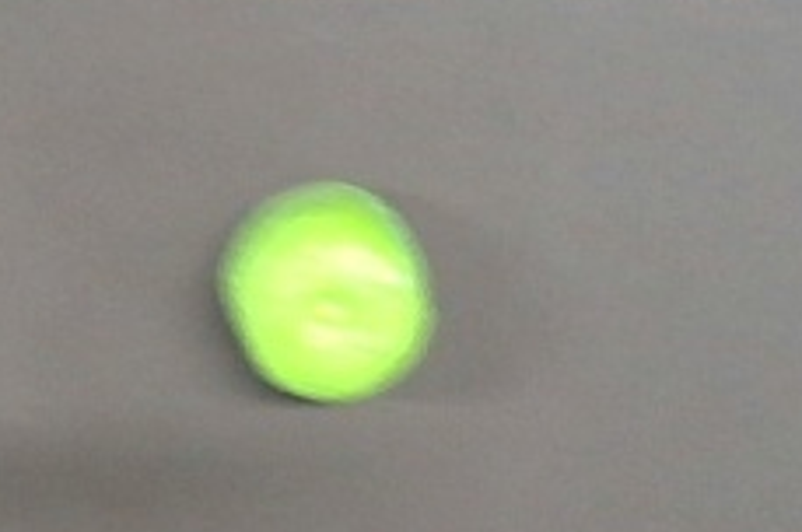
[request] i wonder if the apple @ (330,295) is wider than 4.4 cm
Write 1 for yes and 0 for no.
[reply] 1
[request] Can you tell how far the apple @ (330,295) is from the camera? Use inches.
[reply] 17.5
